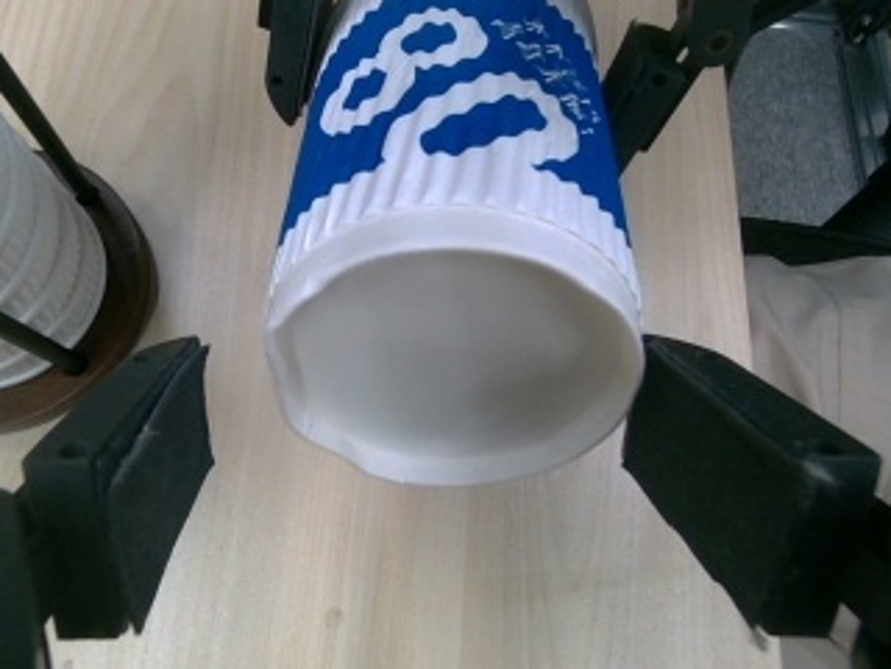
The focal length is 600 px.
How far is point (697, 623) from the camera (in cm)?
19.9
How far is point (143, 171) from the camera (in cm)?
24.0
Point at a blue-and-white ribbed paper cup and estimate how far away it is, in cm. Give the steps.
Location: (455, 335)
Edge pixels: (282, 242), (627, 242)
Size in the image = 627 - 282 = 345 px
True size ≈ 4.9 cm
Distance = focal length × true size / size in the image = 600 × 4.9 / 345 = 8.5 cm
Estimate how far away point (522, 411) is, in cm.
9.8
